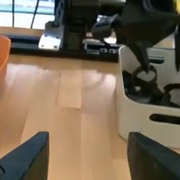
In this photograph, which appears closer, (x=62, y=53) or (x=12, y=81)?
(x=12, y=81)

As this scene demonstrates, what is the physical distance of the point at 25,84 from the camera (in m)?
0.515

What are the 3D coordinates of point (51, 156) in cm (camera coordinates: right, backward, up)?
(-5.8, -37.1, -9.8)

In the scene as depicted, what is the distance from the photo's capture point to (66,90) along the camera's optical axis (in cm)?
51.4

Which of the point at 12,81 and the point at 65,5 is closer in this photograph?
the point at 12,81

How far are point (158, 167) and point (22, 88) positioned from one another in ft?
1.485

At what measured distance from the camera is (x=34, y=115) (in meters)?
0.440

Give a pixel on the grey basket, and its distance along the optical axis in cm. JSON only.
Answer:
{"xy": [159, 112], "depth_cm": 37.2}

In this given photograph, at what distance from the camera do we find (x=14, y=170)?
0.066 meters

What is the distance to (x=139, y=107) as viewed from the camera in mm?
371

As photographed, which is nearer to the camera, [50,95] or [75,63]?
[50,95]

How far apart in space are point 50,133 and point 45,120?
1.21 inches

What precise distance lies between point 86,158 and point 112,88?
0.669 ft

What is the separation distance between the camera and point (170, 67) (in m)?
0.536

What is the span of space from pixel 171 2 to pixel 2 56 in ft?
1.125

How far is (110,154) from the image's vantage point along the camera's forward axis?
0.388m

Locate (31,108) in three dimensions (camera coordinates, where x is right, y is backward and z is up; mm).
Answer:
(-104, -453, -34)

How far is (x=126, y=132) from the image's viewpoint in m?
0.408
